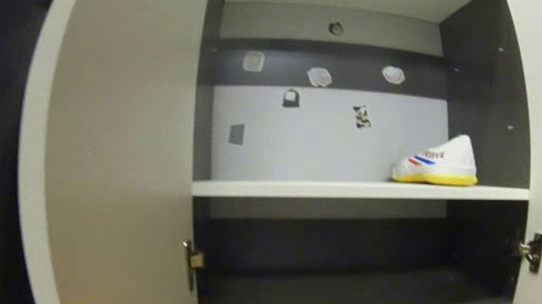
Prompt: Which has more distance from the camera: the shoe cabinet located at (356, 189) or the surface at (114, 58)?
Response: the shoe cabinet located at (356, 189)

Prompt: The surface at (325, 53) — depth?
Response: 70.7cm

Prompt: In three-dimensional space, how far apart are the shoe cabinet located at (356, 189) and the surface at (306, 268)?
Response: 31.7cm

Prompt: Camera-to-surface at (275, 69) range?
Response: 69.9cm

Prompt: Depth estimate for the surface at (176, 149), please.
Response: 31.7cm

